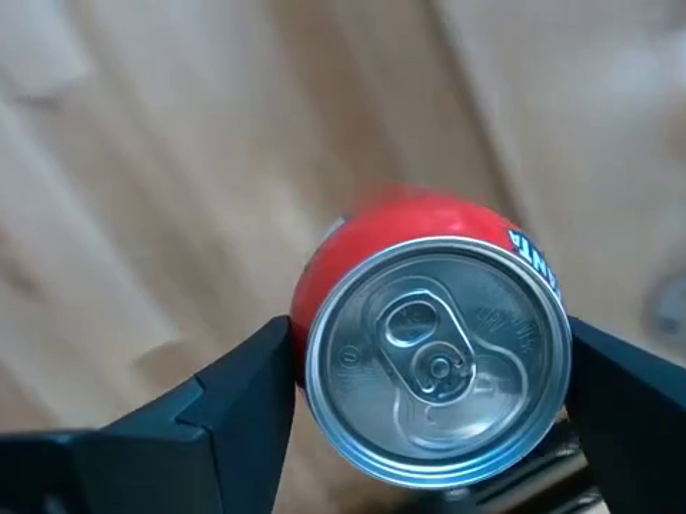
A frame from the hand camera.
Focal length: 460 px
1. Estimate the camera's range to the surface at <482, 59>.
218 millimetres
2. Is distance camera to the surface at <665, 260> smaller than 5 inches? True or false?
false
